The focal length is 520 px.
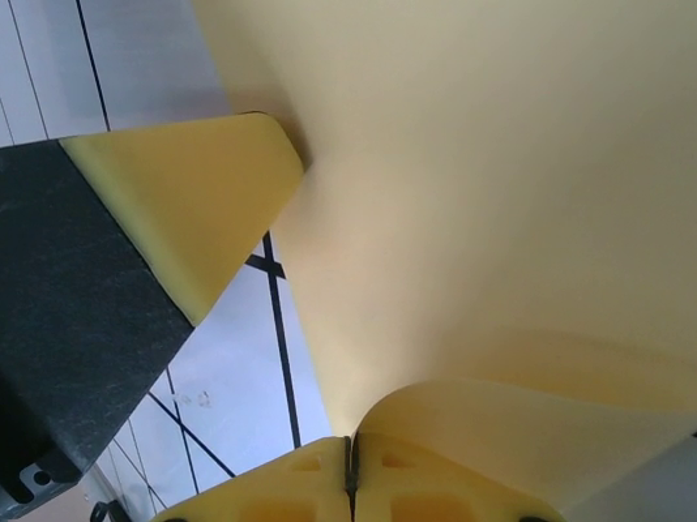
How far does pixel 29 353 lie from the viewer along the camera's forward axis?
0.080 m

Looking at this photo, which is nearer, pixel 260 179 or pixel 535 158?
pixel 535 158

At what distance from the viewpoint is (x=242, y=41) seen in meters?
0.111

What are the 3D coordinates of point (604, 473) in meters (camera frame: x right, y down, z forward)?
(0.038, 0.031, 0.075)

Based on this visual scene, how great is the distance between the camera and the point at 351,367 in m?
0.116

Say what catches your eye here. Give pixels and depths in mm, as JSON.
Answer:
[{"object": "paper", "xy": [512, 152], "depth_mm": 71}]

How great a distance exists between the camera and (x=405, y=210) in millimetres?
90

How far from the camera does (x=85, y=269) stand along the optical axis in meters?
0.079

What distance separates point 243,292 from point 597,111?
0.107 m

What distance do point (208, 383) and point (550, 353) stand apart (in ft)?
0.475

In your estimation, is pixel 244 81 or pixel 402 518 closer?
pixel 402 518

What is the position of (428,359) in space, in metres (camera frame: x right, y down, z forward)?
(0.015, 0.018, 0.096)

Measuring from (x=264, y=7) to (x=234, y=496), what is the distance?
88mm

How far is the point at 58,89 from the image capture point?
224 millimetres

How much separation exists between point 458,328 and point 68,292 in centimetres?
6.4

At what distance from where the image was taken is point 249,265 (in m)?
0.139

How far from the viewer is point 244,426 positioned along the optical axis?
0.578 feet

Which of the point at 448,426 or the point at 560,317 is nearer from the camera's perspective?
the point at 560,317
